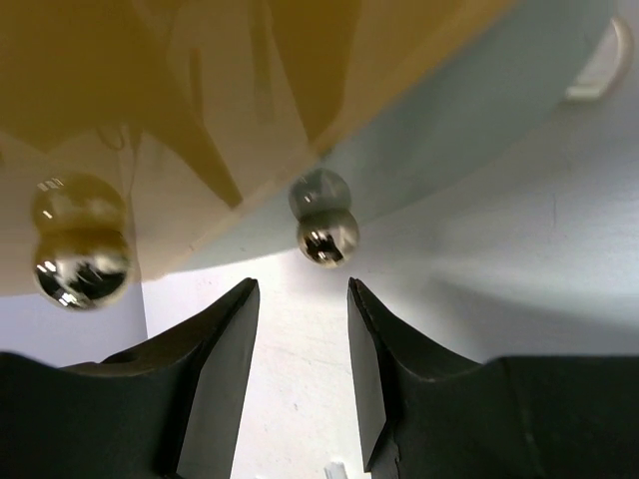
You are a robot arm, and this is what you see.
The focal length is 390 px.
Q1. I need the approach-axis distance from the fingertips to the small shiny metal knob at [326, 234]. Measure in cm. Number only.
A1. 1.2

